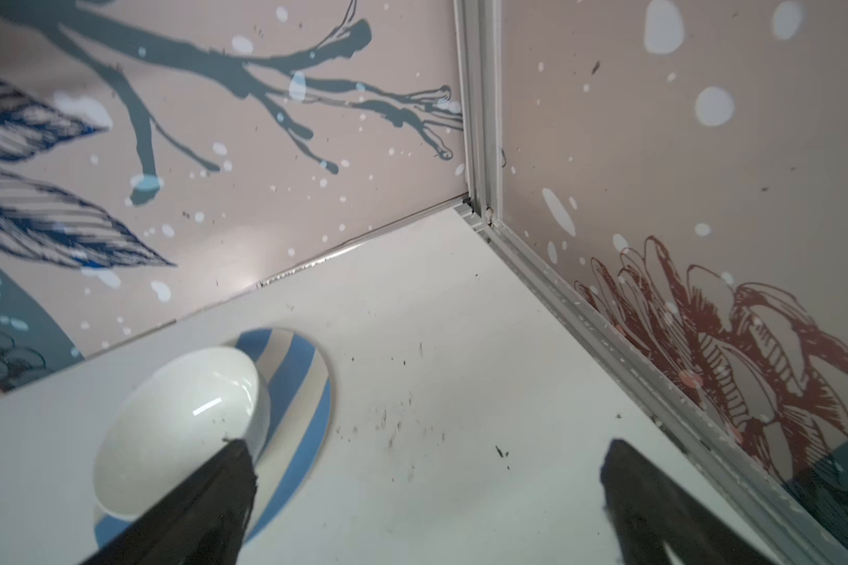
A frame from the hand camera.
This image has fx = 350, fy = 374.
1. Considering only the image, should the white bowl @ (184, 414) be slid left or right to align with the gripper?
Right
2. How must the blue-striped plate @ (306, 377) translate in the camera frame (left/right, up/down, forward/back) to arrive where the white bowl @ (184, 414) is? Measure in centimeters. A rough figure will do.
Left: 9 cm, down: 1 cm and back: 5 cm
